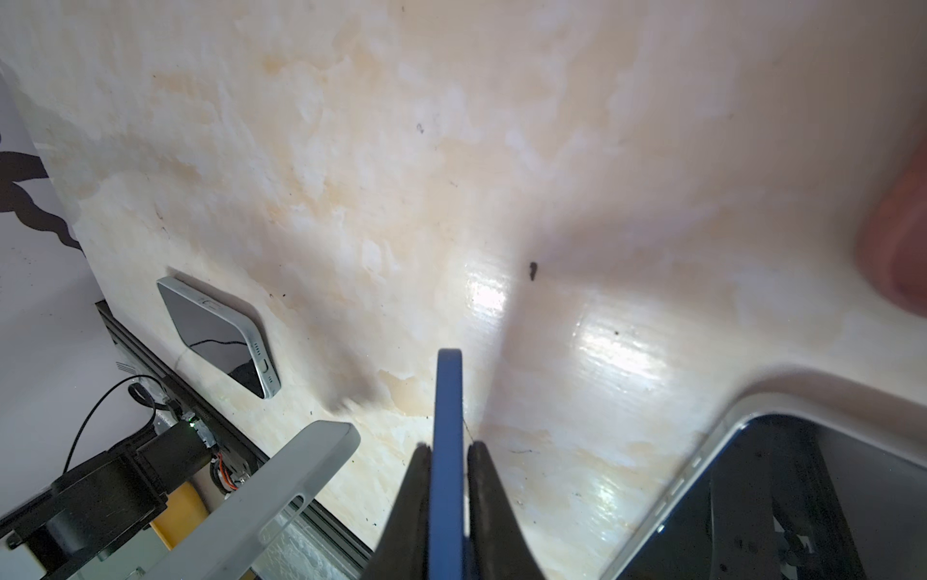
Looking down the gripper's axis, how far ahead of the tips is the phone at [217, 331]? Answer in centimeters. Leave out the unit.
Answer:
15.4
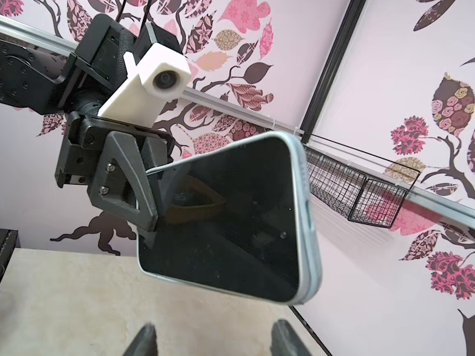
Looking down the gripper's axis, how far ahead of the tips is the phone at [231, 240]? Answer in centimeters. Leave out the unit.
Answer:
5.3
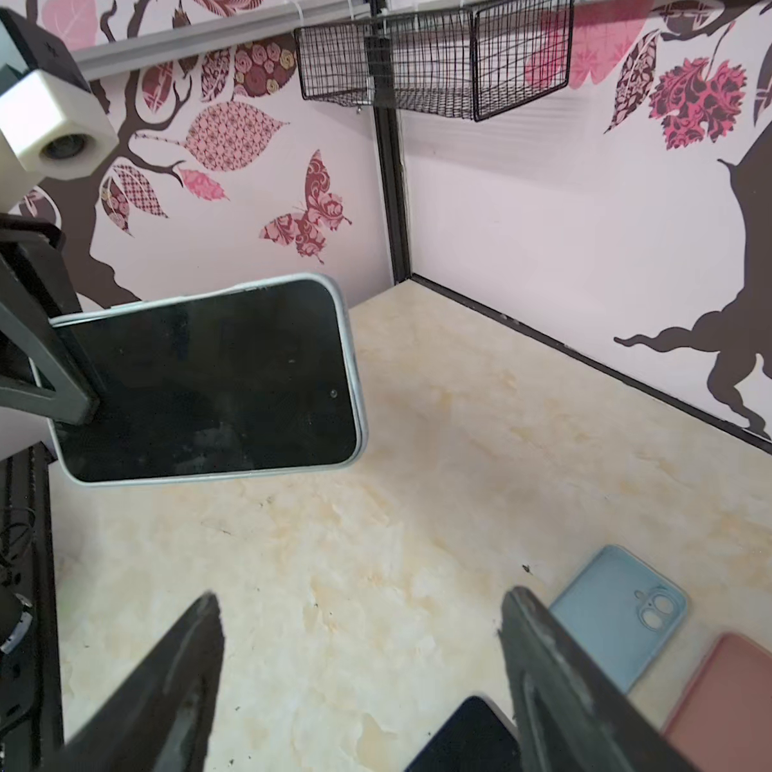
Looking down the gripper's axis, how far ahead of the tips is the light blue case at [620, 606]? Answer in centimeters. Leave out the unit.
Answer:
19.1
